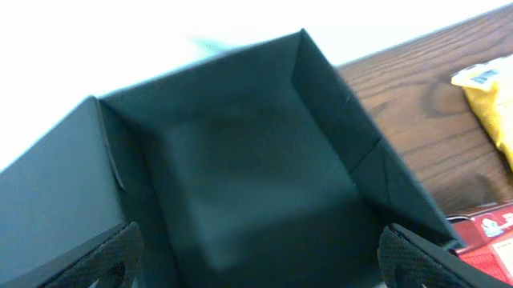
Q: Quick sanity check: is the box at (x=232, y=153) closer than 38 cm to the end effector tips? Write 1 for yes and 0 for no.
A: 1
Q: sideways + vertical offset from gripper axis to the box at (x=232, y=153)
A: 2.6 cm left, 5.2 cm down
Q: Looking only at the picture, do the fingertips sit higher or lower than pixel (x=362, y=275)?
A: higher
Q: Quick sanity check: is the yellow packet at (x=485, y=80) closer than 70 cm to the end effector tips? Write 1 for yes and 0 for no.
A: 1
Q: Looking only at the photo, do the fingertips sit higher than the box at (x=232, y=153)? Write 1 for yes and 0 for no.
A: 0
